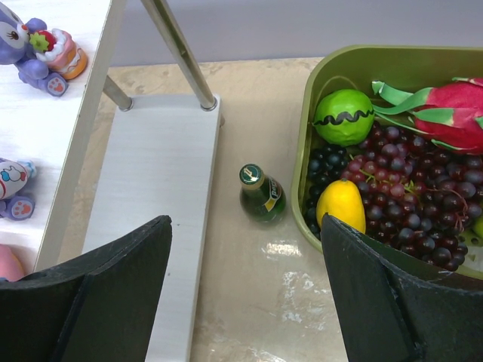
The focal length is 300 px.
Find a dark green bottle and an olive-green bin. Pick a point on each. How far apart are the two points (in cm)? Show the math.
Dark green bottle: at (262, 195), depth ≈ 37.3 cm
Olive-green bin: at (410, 68), depth ≈ 39.9 cm
Difference across the image ≈ 26.6 cm
Depth difference = 39.9 − 37.3 = 2.6 cm
Straight-line distance = √(difference across the image² + depth difference²) = √(26.6² + 2.6²) = 26.7 cm
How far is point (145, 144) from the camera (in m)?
0.52
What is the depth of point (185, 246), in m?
0.45
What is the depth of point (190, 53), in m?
0.39
